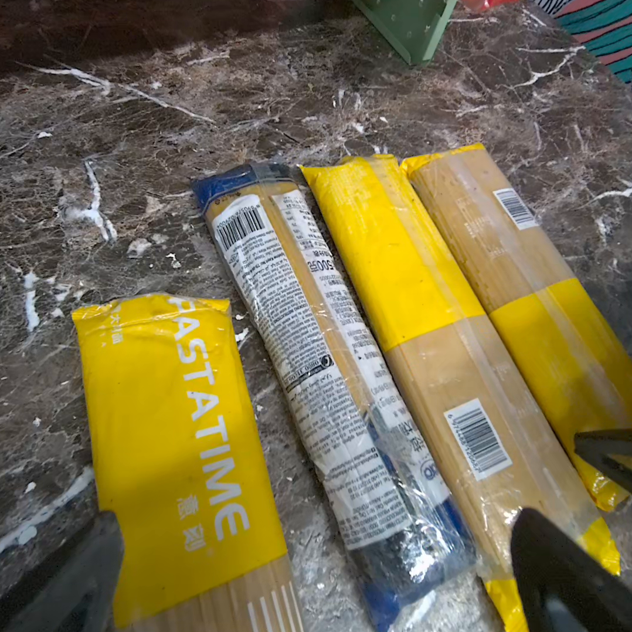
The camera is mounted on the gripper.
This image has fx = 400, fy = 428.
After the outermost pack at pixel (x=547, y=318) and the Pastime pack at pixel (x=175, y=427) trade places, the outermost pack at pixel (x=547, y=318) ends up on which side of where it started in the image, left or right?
left

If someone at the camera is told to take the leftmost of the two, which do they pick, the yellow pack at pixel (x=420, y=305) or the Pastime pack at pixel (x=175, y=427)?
the Pastime pack

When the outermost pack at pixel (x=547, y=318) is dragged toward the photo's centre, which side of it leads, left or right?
left

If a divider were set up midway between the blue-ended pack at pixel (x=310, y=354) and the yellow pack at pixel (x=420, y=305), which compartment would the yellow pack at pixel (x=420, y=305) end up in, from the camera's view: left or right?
right

